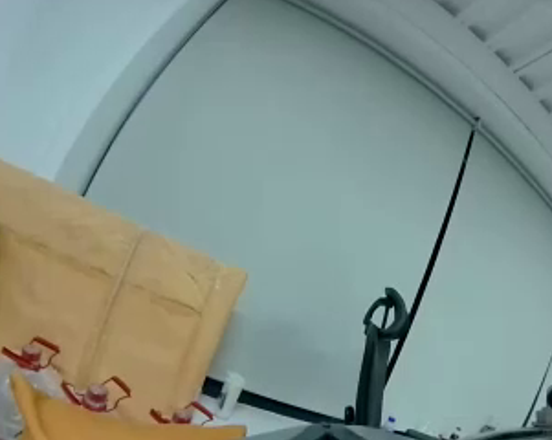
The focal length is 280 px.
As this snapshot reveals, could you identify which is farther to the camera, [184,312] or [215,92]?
[215,92]

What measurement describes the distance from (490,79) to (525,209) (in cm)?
99.1

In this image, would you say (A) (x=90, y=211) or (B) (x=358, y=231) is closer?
(A) (x=90, y=211)

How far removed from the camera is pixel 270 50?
1.496 meters

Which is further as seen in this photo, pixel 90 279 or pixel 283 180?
pixel 283 180

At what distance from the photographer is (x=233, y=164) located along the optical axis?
1.327 metres

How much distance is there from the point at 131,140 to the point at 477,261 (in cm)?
203.1

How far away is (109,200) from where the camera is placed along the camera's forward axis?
1212 millimetres

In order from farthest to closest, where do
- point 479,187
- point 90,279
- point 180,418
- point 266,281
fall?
point 479,187, point 266,281, point 90,279, point 180,418

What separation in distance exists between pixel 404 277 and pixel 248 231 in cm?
84.2

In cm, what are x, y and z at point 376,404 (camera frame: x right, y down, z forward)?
(28.9, 53.6, 65.2)

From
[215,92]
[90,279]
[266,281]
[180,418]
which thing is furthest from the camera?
[215,92]

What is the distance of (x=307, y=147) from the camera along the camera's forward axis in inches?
55.14

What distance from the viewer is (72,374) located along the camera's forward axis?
31.84 inches

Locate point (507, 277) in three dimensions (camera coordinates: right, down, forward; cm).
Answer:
(158.4, 31.9, 148.2)

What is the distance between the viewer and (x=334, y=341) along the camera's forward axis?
121.7cm

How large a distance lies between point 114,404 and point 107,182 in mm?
943

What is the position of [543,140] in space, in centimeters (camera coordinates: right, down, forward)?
(186.3, -71.5, 149.0)

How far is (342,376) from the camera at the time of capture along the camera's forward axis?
46.52 inches

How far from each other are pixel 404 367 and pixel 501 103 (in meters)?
1.817

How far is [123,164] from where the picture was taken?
4.117 feet

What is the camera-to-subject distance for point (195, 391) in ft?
2.840

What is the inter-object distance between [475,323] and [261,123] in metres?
1.712
